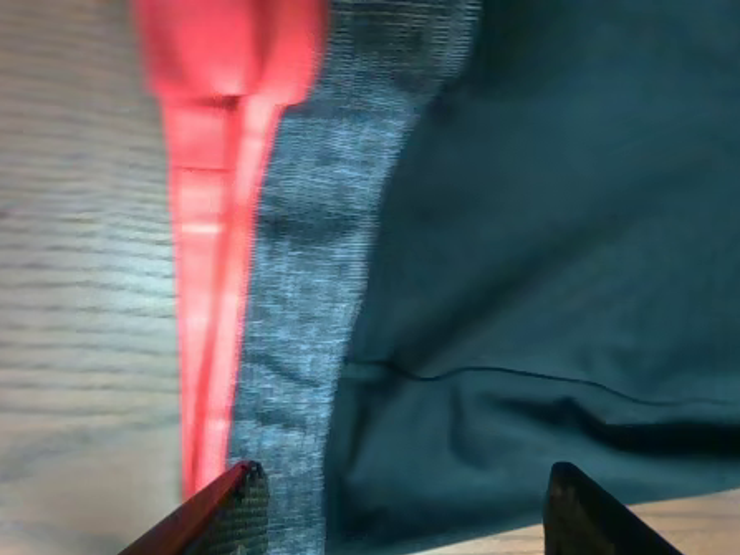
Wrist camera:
the fabric at pixel x=643, y=315 lateral side relative to the gripper: right
jaw tips to the fabric at pixel x=643, y=315 forward along the approach axis (m): 0.129
